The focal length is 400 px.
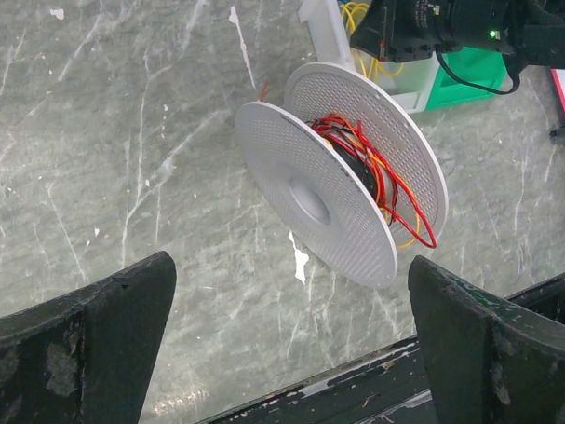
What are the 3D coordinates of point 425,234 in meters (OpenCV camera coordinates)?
(0.128, 0.020, 0.351)

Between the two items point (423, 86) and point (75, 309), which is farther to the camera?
point (423, 86)

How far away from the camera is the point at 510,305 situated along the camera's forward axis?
93mm

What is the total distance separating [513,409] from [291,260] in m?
0.385

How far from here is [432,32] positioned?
337 millimetres

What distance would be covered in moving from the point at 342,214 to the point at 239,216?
0.157 m

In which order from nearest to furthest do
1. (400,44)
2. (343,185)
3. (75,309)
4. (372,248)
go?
(75,309) → (343,185) → (372,248) → (400,44)

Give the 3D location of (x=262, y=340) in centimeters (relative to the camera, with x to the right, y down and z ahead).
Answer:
(-2.1, 13.9, 43.7)

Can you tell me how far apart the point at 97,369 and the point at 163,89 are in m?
0.386

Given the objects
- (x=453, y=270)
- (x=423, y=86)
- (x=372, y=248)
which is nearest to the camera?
(x=372, y=248)

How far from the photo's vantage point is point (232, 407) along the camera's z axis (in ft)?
1.383

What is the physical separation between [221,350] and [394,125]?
0.286 metres

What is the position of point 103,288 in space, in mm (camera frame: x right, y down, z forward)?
(-46, 20, 106)

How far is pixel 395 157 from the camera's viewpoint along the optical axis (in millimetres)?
324

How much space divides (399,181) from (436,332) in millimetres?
220

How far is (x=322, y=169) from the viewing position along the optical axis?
0.293m

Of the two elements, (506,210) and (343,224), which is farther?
(506,210)

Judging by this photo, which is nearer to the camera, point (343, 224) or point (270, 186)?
point (343, 224)

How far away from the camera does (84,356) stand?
91 mm

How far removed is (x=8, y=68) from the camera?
397mm

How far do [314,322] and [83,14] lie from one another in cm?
40.7

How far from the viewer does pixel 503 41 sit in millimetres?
282

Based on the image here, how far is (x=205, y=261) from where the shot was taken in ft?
1.406
